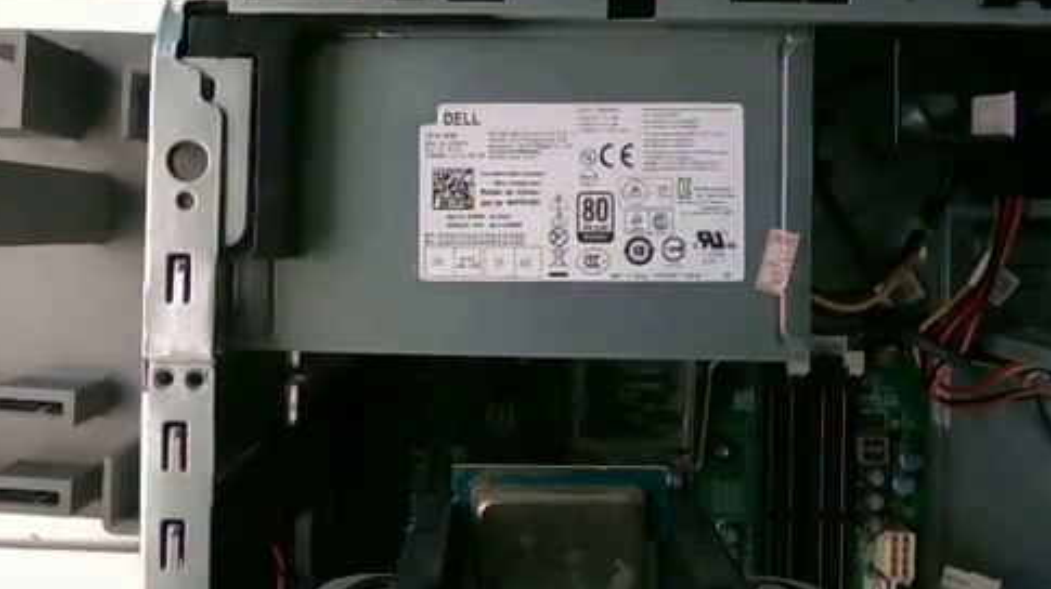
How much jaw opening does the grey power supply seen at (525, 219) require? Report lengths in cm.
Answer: approximately 7.8 centimetres
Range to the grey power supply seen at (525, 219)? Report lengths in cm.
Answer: approximately 20.6 centimetres
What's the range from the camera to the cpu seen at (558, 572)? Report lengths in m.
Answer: approximately 0.147 metres
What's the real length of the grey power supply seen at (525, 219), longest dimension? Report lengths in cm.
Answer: approximately 12.0 centimetres
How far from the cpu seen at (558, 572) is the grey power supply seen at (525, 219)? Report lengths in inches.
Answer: approximately 3.3 inches
